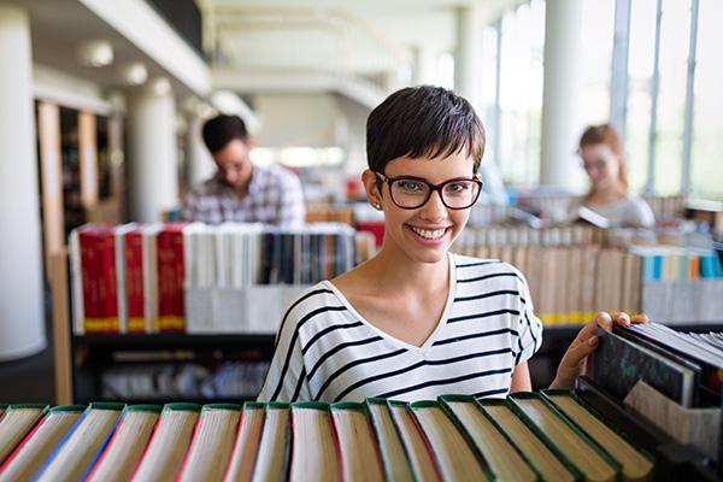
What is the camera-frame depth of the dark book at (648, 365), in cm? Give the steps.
Edge pixels: (591, 354), (695, 402)
Actual size parallel to the image plane ≈ 13.4 cm
Size in the image = √((695 − 591)² + (402 − 354)²) = 115 px
Focal length ≈ 690 px
Depth = focal length × actual size ÷ size in the image = 690 × 13.4 ÷ 115 = 80.4 cm
